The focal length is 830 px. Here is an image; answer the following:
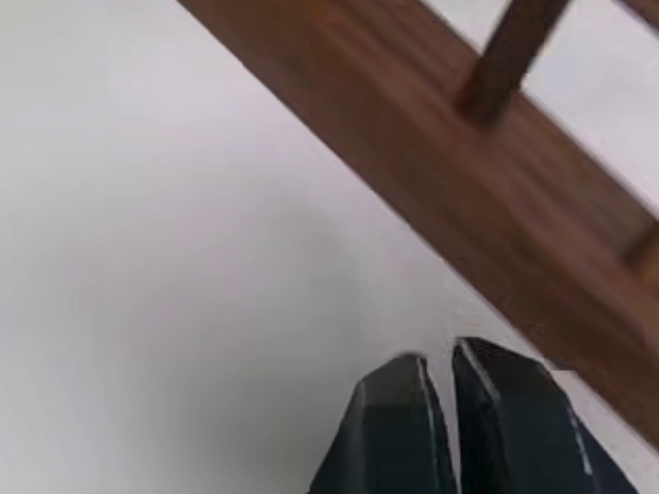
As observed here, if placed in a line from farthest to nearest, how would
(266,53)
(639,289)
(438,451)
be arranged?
(266,53), (639,289), (438,451)

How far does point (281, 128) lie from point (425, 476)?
0.093m

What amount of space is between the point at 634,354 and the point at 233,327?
0.060 m

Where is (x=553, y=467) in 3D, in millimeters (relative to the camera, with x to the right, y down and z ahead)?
(19, 18, 67)

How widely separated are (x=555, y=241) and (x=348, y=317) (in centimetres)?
3.3

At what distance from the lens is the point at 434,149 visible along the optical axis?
0.130 meters

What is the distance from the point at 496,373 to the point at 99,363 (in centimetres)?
6.1

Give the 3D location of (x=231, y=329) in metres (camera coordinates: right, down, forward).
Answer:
(-0.015, 0.013, 0.124)

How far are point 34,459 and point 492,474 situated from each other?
0.219 ft

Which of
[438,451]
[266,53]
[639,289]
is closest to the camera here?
[438,451]

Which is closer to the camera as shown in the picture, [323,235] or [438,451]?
[438,451]

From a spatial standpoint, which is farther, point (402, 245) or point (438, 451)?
point (402, 245)

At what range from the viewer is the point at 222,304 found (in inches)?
4.98

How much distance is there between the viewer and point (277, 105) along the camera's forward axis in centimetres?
15.4

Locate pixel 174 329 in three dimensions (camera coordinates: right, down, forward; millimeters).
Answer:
(-23, 12, 122)

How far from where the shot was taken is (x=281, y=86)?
15.1 centimetres

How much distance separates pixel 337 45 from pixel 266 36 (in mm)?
17

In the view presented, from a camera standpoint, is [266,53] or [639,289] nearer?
[639,289]

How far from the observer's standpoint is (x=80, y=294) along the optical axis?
0.123 metres

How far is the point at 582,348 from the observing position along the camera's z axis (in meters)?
0.125

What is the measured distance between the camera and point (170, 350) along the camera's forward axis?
121 millimetres

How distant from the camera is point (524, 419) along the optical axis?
2.84 inches

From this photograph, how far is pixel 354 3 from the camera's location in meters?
0.140
